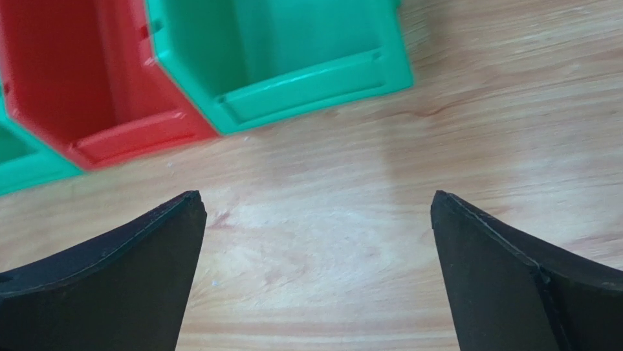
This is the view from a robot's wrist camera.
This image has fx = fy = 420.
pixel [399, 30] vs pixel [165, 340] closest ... pixel [165, 340]
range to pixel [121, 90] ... 323 mm
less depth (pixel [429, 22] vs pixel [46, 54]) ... pixel [429, 22]
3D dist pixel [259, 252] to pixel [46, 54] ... 198 mm
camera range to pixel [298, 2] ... 265 mm
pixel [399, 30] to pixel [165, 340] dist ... 156 mm
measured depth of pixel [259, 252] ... 291 mm
